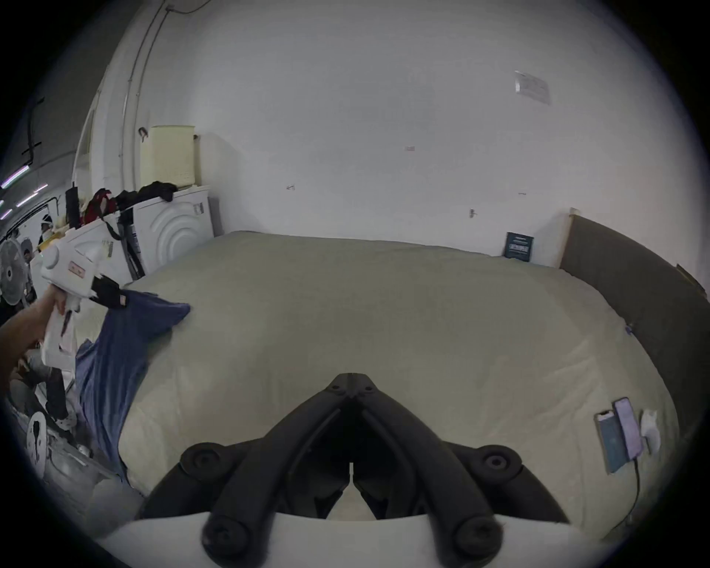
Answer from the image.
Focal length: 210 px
camera distance the point at x=425, y=117 minus the point at x=486, y=334 ... 0.36 m
camera distance the point at x=355, y=193 minus the point at x=226, y=442 ... 0.80 m
d(the point at x=226, y=442, the point at x=355, y=193) ... 1.05 m
depth reading for the point at x=215, y=166 ... 1.02 m
distance between the point at x=215, y=166 and the point at x=425, y=117 ... 1.27 m
the point at x=345, y=247 depth ... 0.91 m
lens-to-point at x=510, y=269 distance ... 0.71 m
3D dist the point at x=486, y=334 to the point at x=345, y=247 ... 0.67 m
